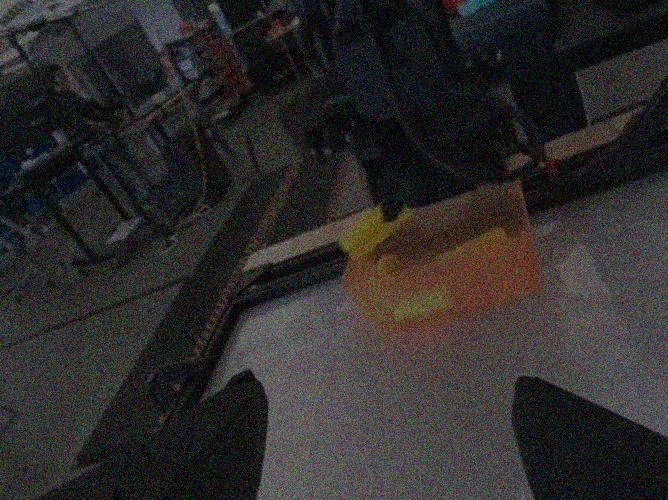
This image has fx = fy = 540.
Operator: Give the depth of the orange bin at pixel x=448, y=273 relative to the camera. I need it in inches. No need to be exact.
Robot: 19 inches
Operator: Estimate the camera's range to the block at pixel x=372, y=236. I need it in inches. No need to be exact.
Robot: 21 inches
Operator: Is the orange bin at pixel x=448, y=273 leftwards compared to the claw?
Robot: no
